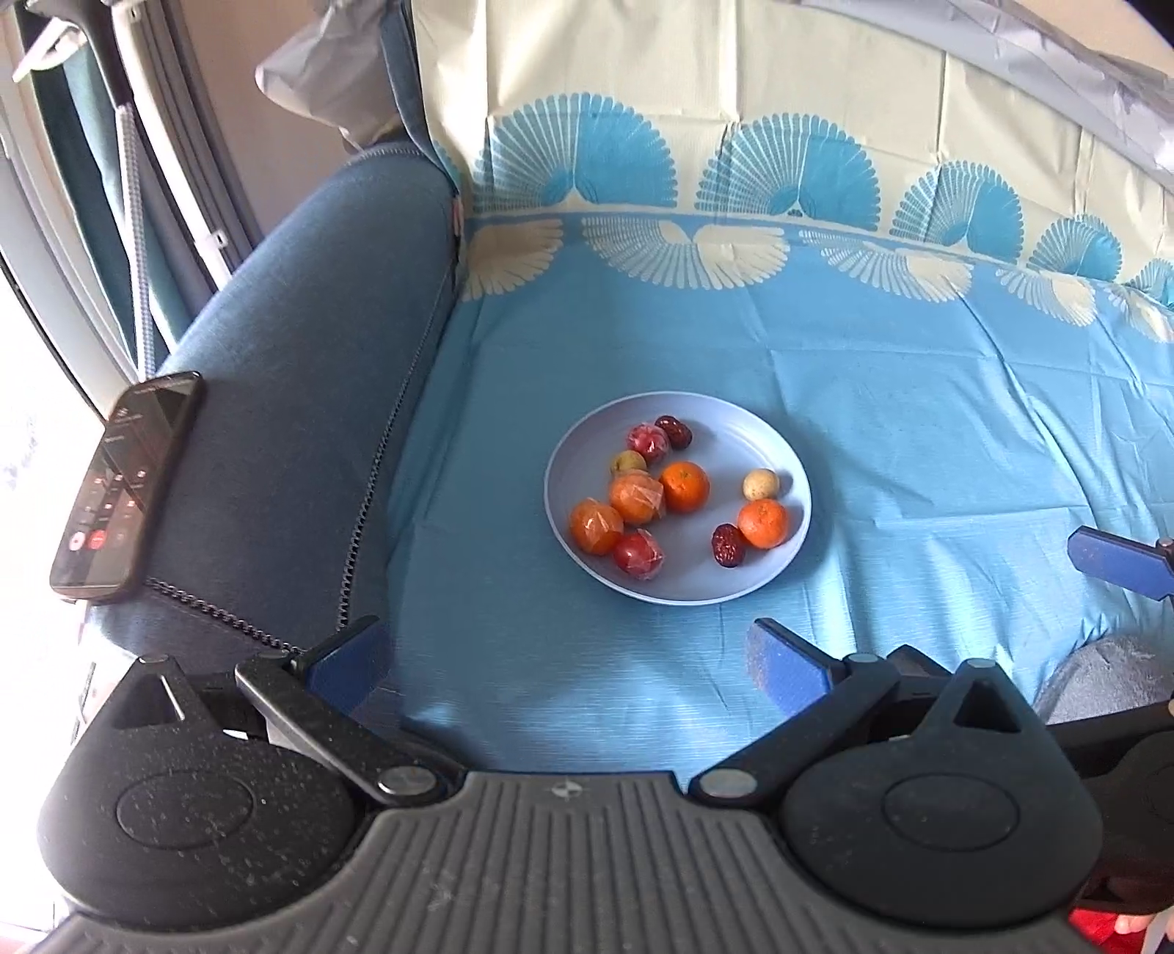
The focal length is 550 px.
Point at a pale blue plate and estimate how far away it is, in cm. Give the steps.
Pixel: (778, 463)
Endpoints: (542, 499), (812, 499)
Apparent span = 812 - 542 = 270 px
Actual span ~ 19.5 cm
Distance from the camera = focal length * actual span / apparent span = 550 * 19.5 / 270 = 39.7 cm
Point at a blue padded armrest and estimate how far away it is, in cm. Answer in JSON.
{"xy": [294, 382], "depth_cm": 32.5}
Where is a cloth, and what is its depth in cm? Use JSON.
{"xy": [918, 441], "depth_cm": 41.9}
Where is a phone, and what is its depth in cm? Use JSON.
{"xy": [125, 485], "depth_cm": 22.9}
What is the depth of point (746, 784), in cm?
6.0
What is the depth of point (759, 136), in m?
0.554
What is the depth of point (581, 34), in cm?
47.9
